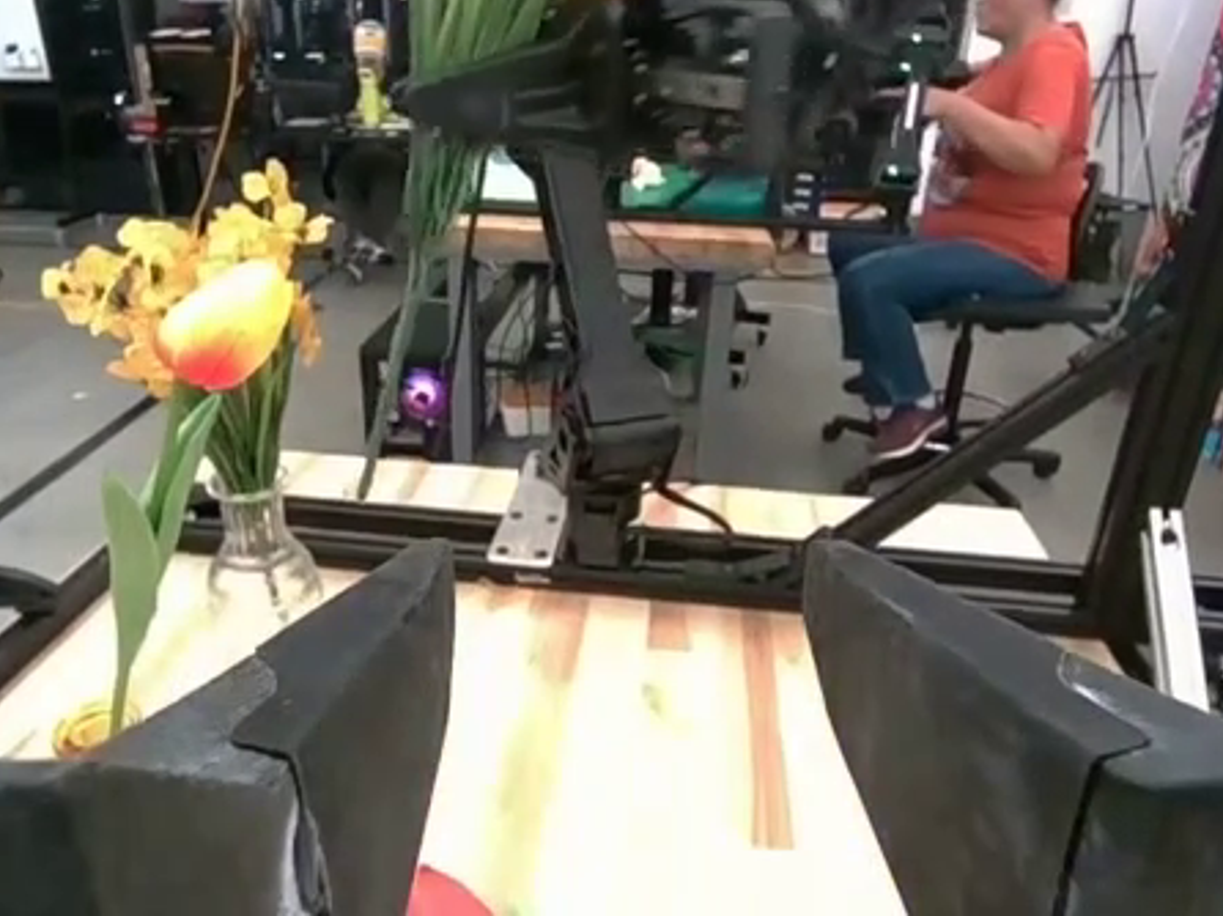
- Which way should a virtual pan shift the view, right or left, so that the green leaf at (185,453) drifts toward the edge?
- Right.
- Left or right: which direction should I push the green leaf to close its gap with the photo's centre line?
- Right.
- Would a gripper nudging the red shirt at (994,207) straight to the image's vertical midline push it left or right?
- Left.
